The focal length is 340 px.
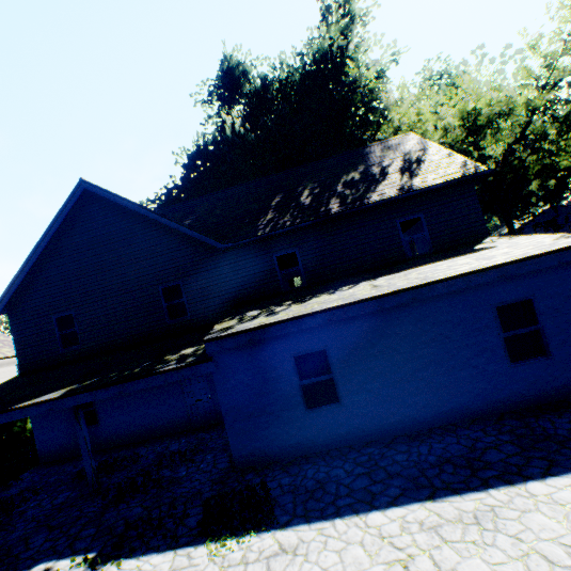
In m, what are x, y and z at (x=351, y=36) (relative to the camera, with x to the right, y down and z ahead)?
(4.78, -18.32, 26.66)

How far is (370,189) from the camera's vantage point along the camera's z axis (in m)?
14.7

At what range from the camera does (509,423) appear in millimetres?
7724

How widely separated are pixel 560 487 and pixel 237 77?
105ft

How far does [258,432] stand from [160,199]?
28.8m

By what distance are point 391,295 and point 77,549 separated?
8.81 m

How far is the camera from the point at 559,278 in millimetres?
8519

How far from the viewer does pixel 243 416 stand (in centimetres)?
864

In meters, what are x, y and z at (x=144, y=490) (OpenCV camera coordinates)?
(-3.75, 5.44, 8.55)

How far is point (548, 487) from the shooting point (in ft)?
17.4

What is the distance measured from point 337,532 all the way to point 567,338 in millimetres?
7058

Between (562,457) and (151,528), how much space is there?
779 centimetres

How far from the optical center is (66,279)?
14.4 m

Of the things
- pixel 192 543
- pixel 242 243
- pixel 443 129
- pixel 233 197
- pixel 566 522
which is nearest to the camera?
pixel 566 522

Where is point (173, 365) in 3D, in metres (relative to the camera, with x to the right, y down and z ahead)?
(-3.02, 2.15, 8.86)

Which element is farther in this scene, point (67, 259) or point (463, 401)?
point (67, 259)

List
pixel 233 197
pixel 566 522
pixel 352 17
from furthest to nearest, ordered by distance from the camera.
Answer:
pixel 352 17 → pixel 233 197 → pixel 566 522

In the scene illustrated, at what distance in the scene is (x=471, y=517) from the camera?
5.00m

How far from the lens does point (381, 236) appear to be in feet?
45.3

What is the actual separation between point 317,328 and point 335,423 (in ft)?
7.95

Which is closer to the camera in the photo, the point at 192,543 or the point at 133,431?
the point at 192,543

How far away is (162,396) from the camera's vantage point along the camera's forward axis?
13780mm

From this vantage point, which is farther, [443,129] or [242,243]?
[443,129]
